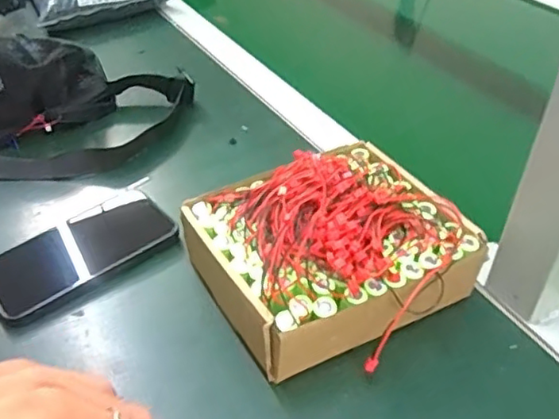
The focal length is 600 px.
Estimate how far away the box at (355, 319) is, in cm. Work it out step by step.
Edges: (232, 327), (470, 220)
Physical size ≈ 17.9 cm
Apparent size = √((470 - 232)² + (327 - 220)²) = 261 px
Distance from the camera = focal length × physical size / apparent size = 600 × 17.9 / 261 = 41.1 cm
